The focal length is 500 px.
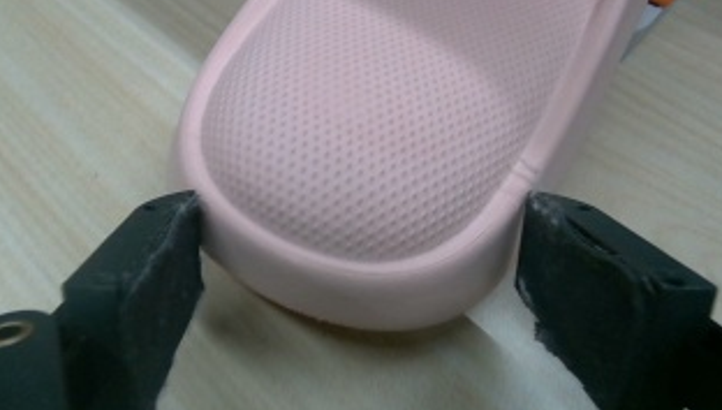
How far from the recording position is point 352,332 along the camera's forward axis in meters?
0.112

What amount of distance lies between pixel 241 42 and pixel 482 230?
0.064 metres

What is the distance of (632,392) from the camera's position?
0.229ft

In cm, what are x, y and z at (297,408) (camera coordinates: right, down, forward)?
(-1.3, 4.1, 10.1)

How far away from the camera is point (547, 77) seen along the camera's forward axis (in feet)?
0.352

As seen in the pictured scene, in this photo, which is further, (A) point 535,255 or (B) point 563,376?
(B) point 563,376

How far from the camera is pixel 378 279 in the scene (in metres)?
0.090

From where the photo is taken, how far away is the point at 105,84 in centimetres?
14.2

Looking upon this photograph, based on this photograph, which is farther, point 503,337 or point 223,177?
point 503,337

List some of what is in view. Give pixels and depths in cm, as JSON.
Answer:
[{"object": "soft pink foam-like slipper", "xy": [382, 110], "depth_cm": 9.6}]

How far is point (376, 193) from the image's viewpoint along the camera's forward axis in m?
0.091

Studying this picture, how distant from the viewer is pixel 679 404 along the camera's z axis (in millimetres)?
70

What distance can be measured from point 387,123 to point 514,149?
0.084 ft

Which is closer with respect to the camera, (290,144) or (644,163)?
(290,144)

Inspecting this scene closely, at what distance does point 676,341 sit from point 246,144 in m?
0.072

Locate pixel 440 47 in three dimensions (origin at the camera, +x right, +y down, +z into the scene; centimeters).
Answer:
(1.6, -3.3, 10.6)

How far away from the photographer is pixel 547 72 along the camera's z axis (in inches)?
4.25

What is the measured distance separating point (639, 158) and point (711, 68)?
0.059 m
